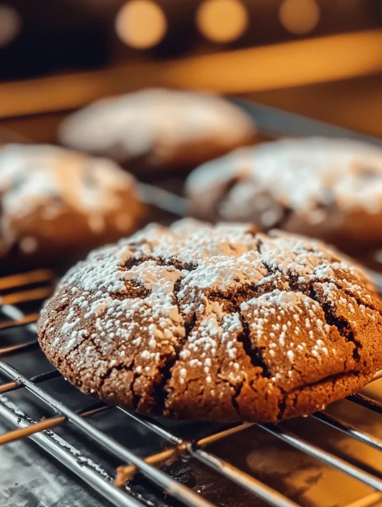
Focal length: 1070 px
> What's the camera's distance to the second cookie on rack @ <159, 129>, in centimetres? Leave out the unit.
39.3
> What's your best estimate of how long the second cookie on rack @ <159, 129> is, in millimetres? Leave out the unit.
73
